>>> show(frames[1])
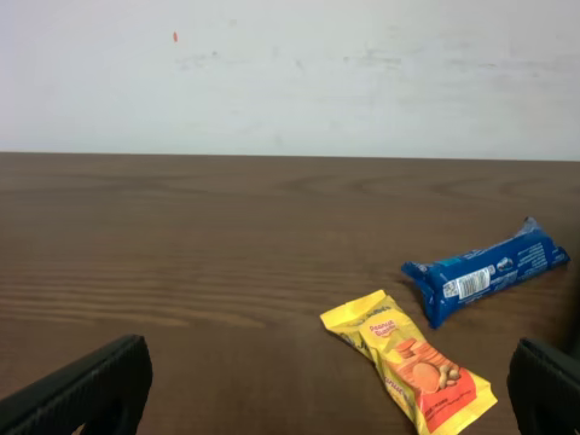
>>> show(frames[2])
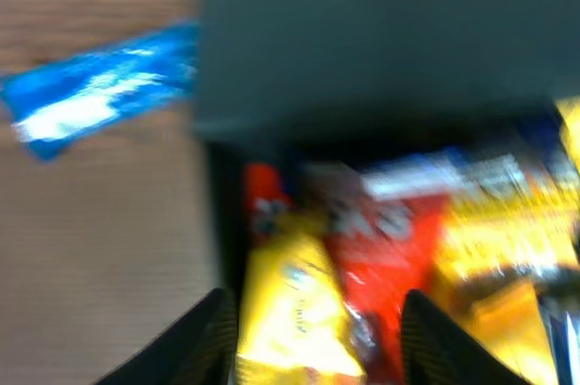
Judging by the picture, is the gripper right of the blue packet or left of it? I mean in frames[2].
right
